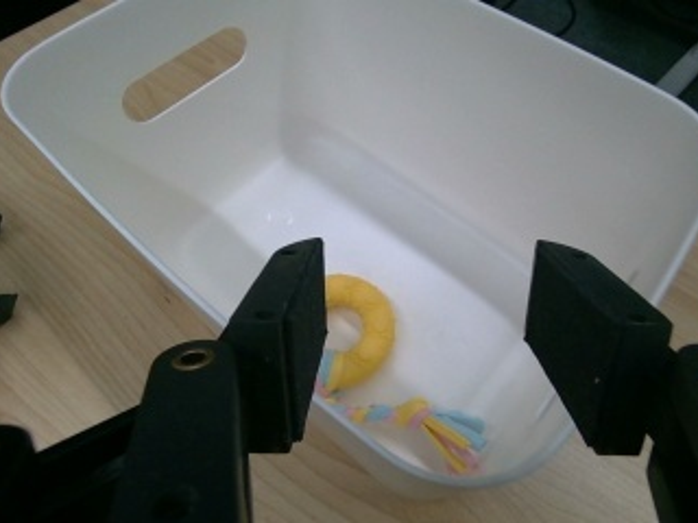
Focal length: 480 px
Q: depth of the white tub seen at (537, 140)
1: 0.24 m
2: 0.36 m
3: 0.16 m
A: 1
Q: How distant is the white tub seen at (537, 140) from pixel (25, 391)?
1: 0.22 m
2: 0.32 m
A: 2
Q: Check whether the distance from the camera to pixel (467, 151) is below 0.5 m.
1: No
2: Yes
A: 2
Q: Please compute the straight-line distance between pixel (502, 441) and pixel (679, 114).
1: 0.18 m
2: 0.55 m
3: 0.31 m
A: 1
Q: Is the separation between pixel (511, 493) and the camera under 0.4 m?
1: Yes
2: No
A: 1
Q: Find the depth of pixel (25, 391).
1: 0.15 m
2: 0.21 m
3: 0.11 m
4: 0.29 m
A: 4
